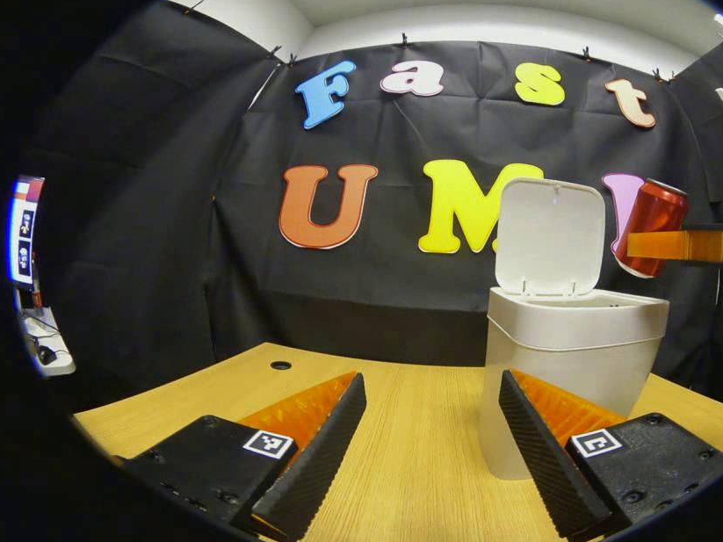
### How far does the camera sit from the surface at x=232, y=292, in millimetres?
approximately 827 millimetres

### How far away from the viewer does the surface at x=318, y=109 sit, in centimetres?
approximately 83.8 centimetres

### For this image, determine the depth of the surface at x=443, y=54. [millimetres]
approximately 720 millimetres

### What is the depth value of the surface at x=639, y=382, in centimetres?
approximately 15.8 centimetres

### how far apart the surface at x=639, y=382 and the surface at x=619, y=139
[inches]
approximately 35.9 inches

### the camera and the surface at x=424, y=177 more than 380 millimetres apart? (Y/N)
Y

